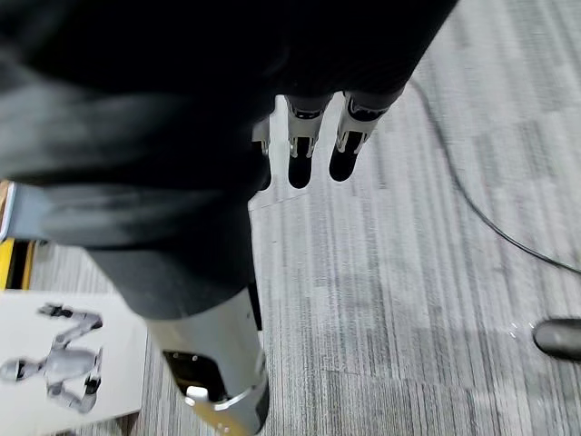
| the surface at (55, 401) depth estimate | 81.0 centimetres |
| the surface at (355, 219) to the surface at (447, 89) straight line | 32.2 centimetres |
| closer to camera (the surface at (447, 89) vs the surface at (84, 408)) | the surface at (447, 89) |
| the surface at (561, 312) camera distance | 41.0 centimetres |
